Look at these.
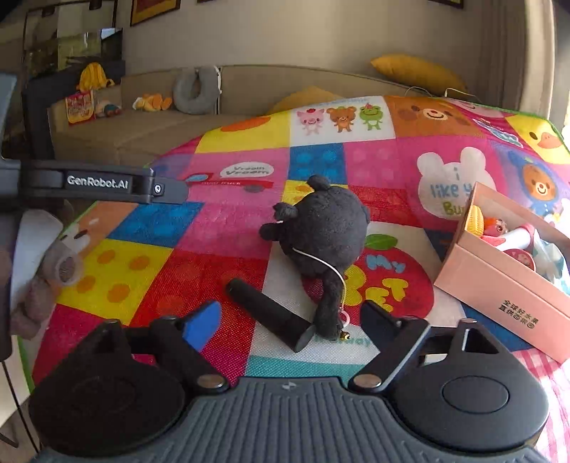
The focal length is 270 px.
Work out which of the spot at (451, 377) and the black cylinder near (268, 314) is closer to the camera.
It looks like the spot at (451, 377) is nearer.
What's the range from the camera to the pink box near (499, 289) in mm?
The depth is 187 millimetres.
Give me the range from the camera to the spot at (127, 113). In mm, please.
Its depth is about 1282 millimetres.
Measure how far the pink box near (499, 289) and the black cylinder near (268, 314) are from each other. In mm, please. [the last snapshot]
roughly 210 millimetres
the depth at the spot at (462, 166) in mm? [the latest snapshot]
About 373 millimetres from the camera.
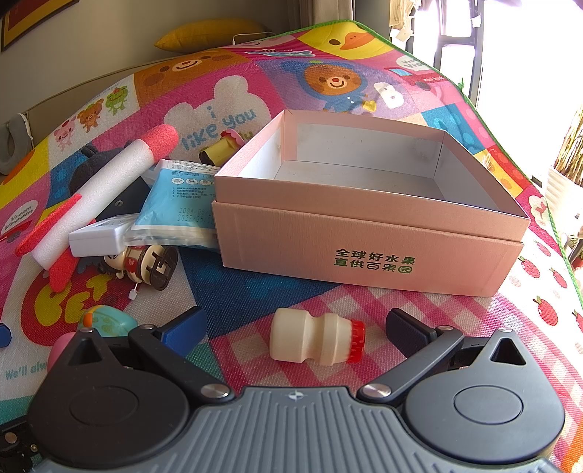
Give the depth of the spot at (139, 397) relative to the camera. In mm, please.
Roughly 47 millimetres from the viewpoint.
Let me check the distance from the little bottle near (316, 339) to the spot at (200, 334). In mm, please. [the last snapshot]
Somewhere around 57 millimetres.
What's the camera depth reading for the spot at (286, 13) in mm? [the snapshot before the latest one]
The depth is 1042 millimetres.
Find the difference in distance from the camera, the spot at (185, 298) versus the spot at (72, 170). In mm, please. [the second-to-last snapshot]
Estimated 110 millimetres.
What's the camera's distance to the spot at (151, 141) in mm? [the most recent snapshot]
Somewhere near 205 millimetres.
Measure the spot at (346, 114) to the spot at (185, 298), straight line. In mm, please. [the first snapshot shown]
I get 434 millimetres.
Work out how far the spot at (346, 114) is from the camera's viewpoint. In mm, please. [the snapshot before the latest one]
It's 461 millimetres away.
